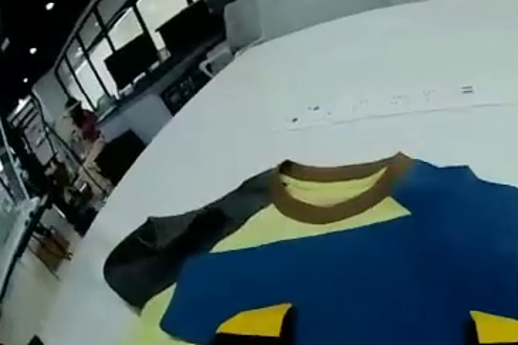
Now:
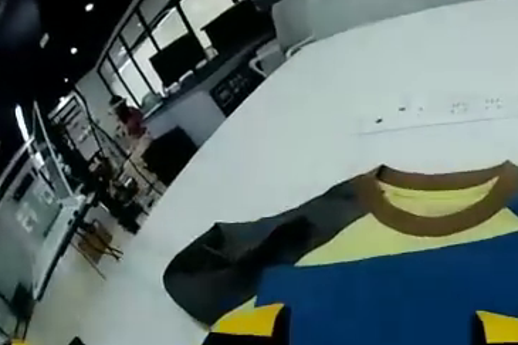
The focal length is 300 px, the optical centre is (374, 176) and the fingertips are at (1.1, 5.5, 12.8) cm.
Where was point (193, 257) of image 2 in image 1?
[128, 249]
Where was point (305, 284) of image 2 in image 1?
[219, 268]
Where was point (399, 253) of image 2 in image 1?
[295, 239]
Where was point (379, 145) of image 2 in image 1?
[291, 142]
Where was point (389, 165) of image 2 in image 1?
[293, 159]
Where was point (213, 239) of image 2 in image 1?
[146, 232]
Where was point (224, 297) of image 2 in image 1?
[154, 283]
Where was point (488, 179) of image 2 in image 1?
[378, 170]
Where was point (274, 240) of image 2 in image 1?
[194, 230]
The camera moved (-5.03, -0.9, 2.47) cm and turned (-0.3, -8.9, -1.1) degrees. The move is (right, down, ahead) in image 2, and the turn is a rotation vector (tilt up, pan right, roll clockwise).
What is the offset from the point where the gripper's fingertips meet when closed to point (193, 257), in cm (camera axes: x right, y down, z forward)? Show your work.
Same point in image 1: (128, 249)
Lens distortion: too large to triangulate
Depth ≈ 27.2 cm
Right of the camera ≈ -19.4 cm
Down from the camera ≈ 8.7 cm
Offset = (right, down, depth) - fingertips = (-19.4, 8.7, 27.2) - (1.1, 5.5, 12.8) = (-20.5, 3.2, 14.4) cm
Between the fingers? no
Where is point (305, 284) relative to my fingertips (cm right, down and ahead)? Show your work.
Same point in image 1: (219, 268)
Lens distortion: too large to triangulate
Depth ≈ 23.2 cm
Right of the camera ≈ -5.6 cm
Down from the camera ≈ 8.9 cm
Offset = (right, down, depth) - fingertips = (-5.6, 8.9, 23.2) - (1.1, 5.5, 12.8) = (-6.7, 3.4, 10.4) cm
Between the fingers? no
